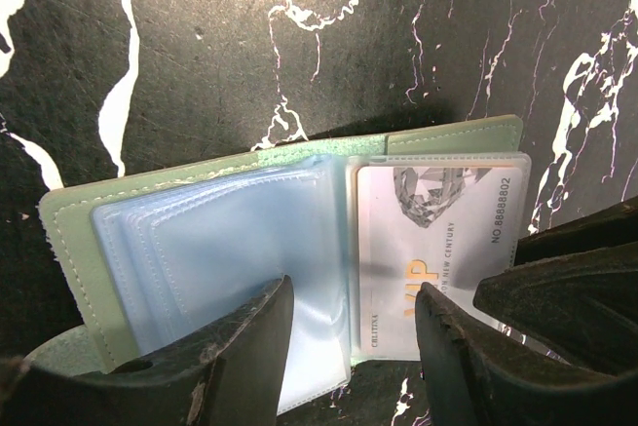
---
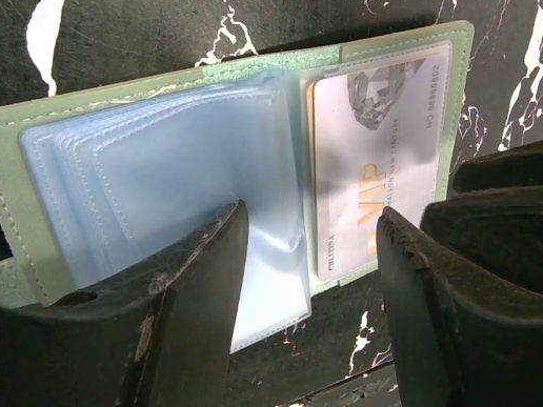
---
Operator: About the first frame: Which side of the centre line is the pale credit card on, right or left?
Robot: Right
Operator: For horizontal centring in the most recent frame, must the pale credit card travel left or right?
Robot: Left
